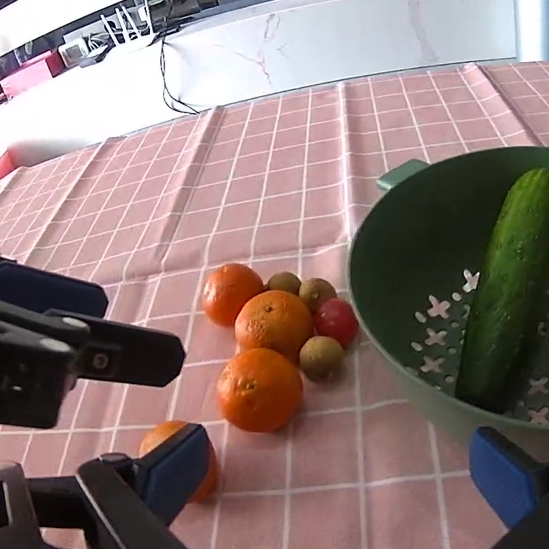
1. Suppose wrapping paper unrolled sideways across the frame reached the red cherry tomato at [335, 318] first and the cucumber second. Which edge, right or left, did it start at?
left
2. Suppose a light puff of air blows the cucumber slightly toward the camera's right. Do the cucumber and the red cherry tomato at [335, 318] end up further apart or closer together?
further apart
